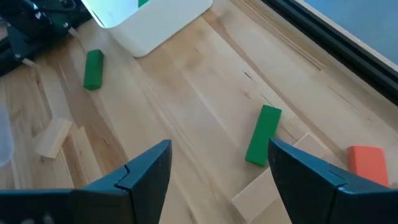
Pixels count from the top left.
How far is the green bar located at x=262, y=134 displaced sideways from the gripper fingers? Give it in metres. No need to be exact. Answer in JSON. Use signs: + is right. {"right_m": 0.06}
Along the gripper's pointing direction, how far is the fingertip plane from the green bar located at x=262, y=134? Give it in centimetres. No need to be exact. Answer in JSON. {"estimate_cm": 13}
